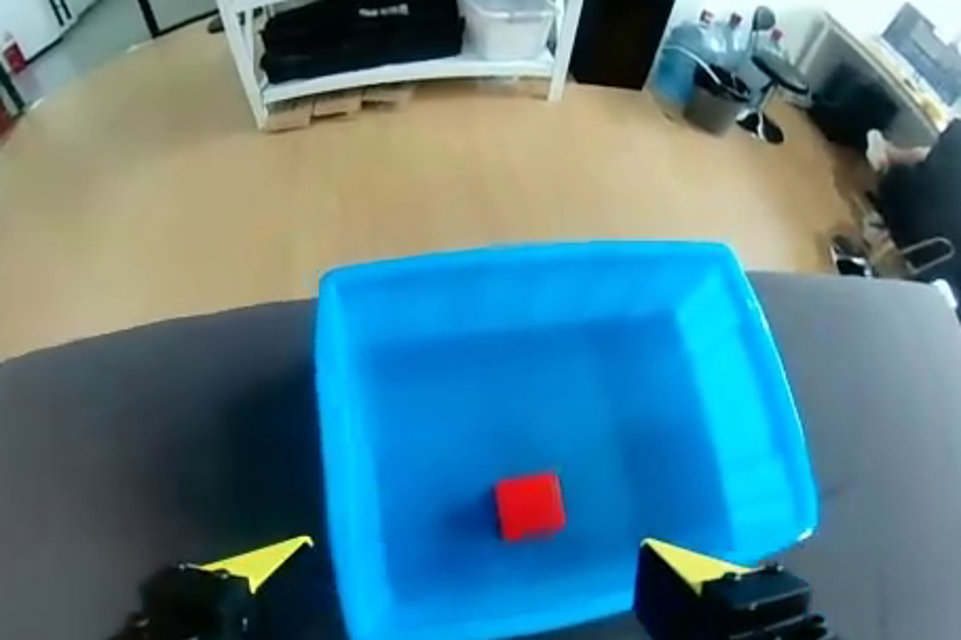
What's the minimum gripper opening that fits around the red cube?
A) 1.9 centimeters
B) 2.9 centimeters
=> B
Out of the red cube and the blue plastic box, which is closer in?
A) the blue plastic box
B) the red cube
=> B
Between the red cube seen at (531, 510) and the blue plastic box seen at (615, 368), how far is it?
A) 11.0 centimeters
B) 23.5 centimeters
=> A
